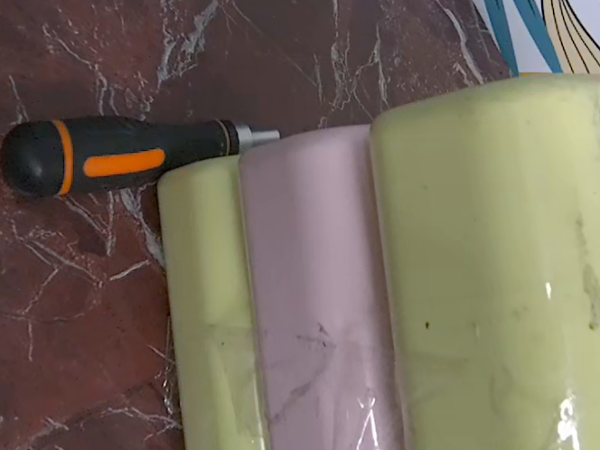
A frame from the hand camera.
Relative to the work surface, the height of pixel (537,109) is twenty-two centimetres.
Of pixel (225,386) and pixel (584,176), pixel (584,176) is higher.
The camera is thirty-one centimetres above the work surface.
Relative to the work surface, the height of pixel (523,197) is twenty-two centimetres.
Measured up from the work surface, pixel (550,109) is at twenty-three centimetres.
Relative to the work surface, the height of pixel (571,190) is twenty-three centimetres.
